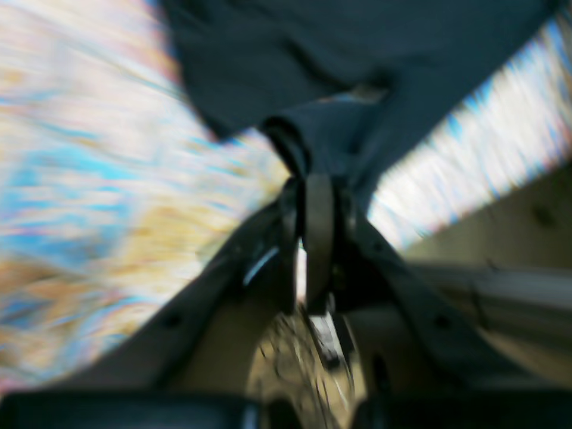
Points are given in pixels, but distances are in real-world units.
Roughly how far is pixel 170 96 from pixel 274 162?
11.0cm

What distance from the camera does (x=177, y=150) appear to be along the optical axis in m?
0.302

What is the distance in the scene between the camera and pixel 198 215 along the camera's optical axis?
302 mm

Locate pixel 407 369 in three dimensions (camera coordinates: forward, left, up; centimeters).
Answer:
(6.2, -2.4, -3.1)

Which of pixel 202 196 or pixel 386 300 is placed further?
pixel 202 196

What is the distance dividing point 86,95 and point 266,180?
164 mm

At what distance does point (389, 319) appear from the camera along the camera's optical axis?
2.76 inches

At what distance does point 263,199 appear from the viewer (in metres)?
0.321

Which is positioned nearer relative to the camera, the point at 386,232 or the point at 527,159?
the point at 386,232

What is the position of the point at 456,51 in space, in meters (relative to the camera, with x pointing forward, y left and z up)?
(0.420, -0.232, 0.222)

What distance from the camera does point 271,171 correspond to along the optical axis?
32.6 cm

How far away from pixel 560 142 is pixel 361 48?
0.368m

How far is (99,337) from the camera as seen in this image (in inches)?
10.68

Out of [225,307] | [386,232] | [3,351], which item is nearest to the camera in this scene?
[225,307]

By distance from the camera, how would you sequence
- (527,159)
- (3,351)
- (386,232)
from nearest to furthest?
(3,351)
(386,232)
(527,159)

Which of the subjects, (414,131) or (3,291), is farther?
(414,131)

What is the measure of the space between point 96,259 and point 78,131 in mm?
105

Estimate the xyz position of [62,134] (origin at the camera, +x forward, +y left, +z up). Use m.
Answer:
(0.277, 0.179, 0.064)

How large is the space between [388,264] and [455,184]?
0.380m

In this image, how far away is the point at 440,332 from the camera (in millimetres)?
58

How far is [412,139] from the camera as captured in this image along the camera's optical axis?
0.386 meters

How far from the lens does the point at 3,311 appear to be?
0.840 feet

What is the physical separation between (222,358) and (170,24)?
0.326 m
